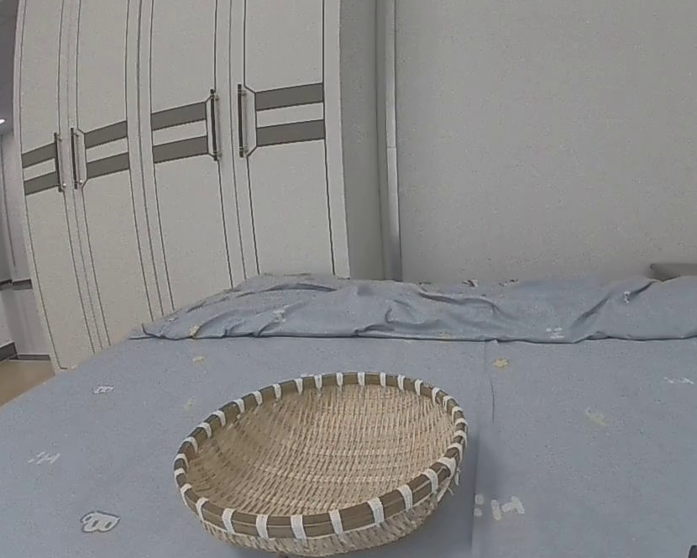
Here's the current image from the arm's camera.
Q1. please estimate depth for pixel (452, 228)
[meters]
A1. 1.88 metres.

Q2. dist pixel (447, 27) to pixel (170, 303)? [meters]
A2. 1.57 metres.

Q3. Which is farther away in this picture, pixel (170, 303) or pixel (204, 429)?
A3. Pixel (170, 303).

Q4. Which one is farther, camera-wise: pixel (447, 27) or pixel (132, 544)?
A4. Pixel (447, 27).

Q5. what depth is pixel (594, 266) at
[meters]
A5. 1.70 metres.

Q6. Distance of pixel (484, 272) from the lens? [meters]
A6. 1.86 metres.

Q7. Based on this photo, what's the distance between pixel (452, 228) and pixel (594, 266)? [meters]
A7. 0.65 metres.

